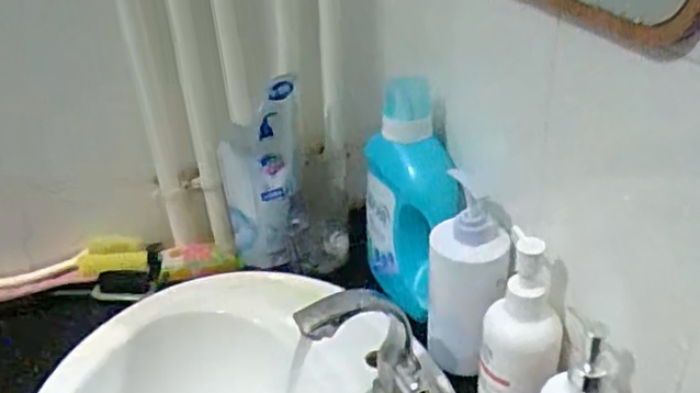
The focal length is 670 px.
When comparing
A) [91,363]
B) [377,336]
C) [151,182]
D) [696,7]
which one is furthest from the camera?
[151,182]

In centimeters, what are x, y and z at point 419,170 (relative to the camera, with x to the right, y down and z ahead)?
(8.2, -3.0, 78.9)

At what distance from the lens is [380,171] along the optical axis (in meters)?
0.811

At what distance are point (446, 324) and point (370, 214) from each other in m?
0.171

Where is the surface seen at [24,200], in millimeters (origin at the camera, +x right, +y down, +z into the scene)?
(-467, 6, 962)

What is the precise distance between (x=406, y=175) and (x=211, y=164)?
0.286 m

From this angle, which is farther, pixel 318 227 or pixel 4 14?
pixel 318 227

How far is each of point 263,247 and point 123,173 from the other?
224mm

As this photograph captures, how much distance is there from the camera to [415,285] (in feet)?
2.634

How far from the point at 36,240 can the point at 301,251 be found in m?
0.402

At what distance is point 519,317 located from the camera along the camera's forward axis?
0.617 meters

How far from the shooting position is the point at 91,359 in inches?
32.63

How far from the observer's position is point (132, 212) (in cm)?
97.9

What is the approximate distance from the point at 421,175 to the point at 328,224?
16.3 cm

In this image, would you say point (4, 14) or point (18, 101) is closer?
point (4, 14)

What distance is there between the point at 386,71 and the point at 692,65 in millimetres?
628

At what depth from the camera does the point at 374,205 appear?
0.824 meters

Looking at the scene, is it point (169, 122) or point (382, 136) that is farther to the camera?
point (169, 122)

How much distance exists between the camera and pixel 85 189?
37.86 inches

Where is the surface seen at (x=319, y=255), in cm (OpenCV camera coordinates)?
(-4.2, 8.1, 92.9)

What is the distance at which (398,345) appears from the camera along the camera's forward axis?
2.170 ft

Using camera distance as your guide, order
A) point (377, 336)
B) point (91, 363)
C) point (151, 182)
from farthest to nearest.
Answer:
point (151, 182), point (91, 363), point (377, 336)

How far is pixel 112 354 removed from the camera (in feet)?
2.725
